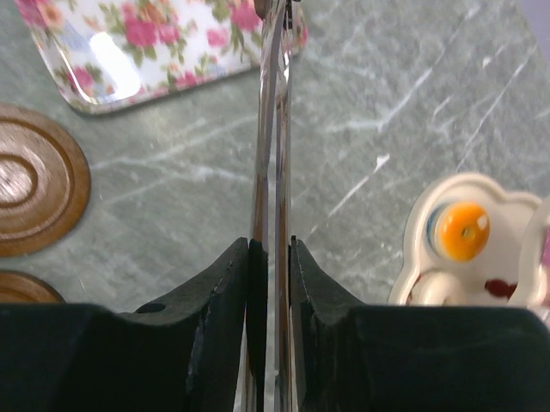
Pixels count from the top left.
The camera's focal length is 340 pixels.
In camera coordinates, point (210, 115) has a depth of 29.9 cm.
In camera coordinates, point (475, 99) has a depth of 40.5 cm.
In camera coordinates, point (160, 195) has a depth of 28.8 cm.
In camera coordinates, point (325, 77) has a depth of 33.5 cm.
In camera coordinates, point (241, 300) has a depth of 10.5 cm.
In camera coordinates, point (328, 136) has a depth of 34.0 cm.
